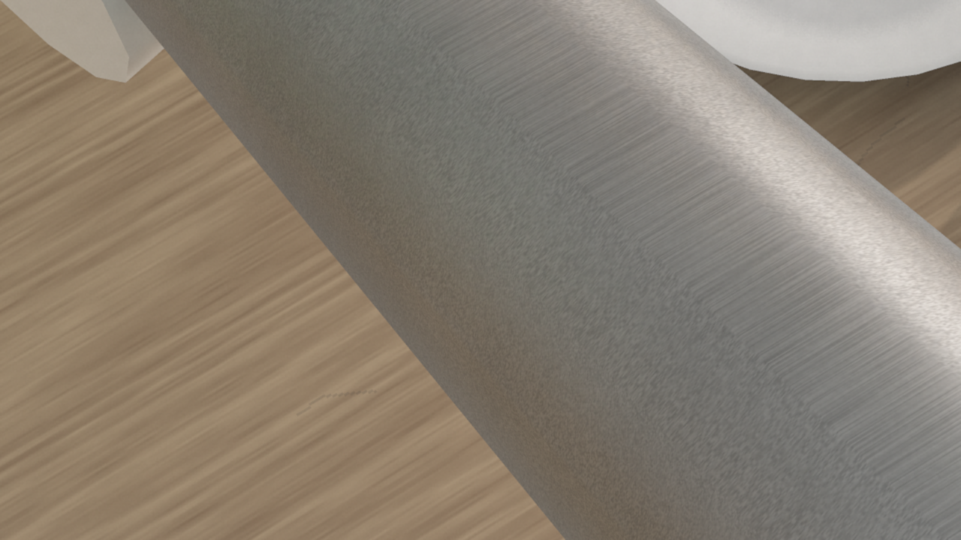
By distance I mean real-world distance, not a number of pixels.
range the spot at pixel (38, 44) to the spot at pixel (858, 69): 9.3 inches
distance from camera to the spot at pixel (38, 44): 27.1 inches
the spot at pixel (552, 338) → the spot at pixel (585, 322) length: 0.3 inches
